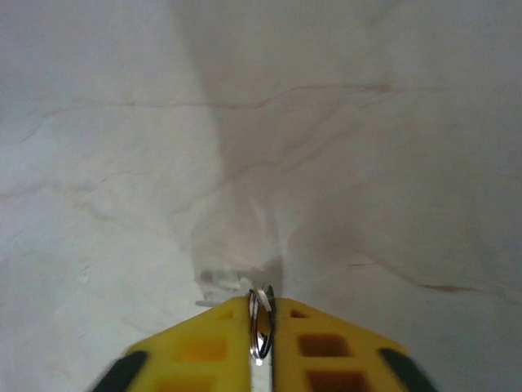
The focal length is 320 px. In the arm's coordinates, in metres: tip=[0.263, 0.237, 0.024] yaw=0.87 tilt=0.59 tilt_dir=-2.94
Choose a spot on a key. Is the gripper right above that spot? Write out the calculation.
Key: pixel (259, 317)
Where the gripper would land: (283, 299)
Offset right in the picture ≈ 0.001 m
Offset up in the picture ≈ 0.002 m
Picture right, in the arm's axes = (cos(yaw), sin(yaw)) = (cos(0.87), sin(0.87)) = (0.645, 0.764)
Picture up, in the arm's axes = (-sin(yaw), cos(yaw)) = (-0.764, 0.645)
Move = offset right · picture right + offset up · picture up = 0.001 · (0.645, 0.764) + 0.002 · (-0.764, 0.645) = (-0.001, 0.002) m
Goal = tip + move = (0.263, 0.237) + (-0.001, 0.002) = (0.262, 0.239) m
Length of the move = √((-0.001)² + 0.002²) = 0.002 m
Lined up (within 0.02 m)? 0.002 < 0.02, so yes
